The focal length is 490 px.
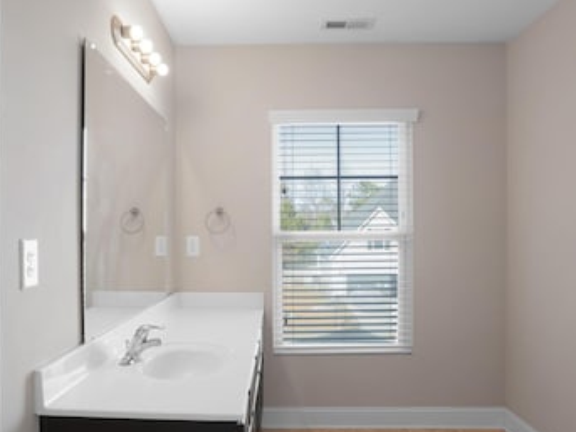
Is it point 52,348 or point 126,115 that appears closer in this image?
point 52,348

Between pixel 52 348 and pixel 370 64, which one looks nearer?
pixel 52 348

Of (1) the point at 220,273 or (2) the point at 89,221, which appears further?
(1) the point at 220,273

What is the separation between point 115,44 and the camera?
2.01m

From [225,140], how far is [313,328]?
1383mm

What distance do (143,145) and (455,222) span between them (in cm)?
207

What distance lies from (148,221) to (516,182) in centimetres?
230

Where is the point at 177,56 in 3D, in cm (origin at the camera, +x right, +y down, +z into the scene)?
(-74, -105, 327)

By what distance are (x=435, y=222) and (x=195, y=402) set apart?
2358mm

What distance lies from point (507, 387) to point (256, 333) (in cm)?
193

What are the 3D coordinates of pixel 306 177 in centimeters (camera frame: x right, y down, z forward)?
(11, -26, 335)

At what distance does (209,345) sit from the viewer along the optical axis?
2.09 meters

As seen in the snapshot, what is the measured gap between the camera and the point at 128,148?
214cm

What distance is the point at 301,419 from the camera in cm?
322

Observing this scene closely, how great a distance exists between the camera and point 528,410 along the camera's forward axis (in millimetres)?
3087

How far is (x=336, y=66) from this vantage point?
10.9 ft

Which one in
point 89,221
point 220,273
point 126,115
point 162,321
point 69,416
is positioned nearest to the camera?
point 69,416

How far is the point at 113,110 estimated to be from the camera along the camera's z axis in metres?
1.93

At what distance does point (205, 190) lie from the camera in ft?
10.6

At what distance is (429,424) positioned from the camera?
10.8ft

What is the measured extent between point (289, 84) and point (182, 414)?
2457 mm

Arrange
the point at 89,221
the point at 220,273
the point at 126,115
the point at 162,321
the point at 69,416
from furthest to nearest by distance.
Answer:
the point at 220,273 → the point at 162,321 → the point at 126,115 → the point at 89,221 → the point at 69,416

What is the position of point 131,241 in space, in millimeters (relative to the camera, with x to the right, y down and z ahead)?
(-710, 115, 2178)
